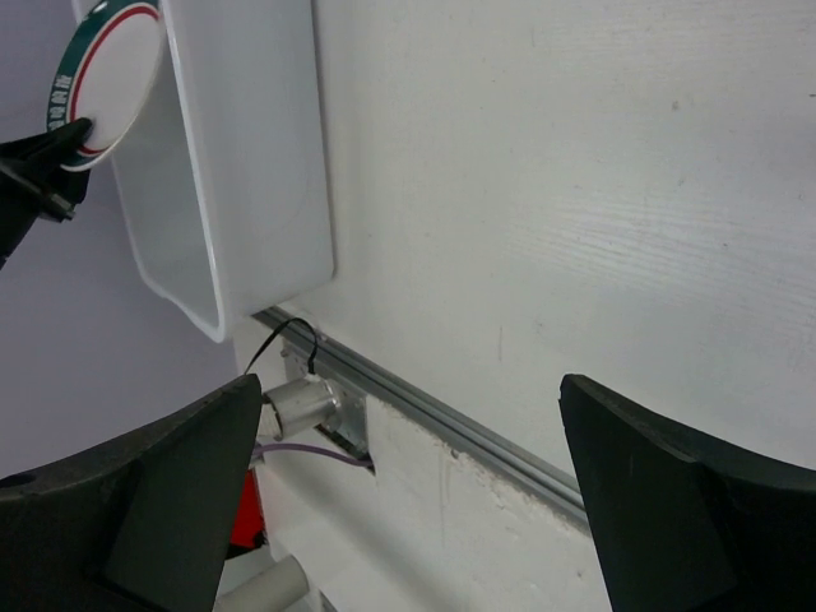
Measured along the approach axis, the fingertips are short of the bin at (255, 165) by 31.5 centimetres.
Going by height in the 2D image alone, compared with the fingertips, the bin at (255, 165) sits higher.
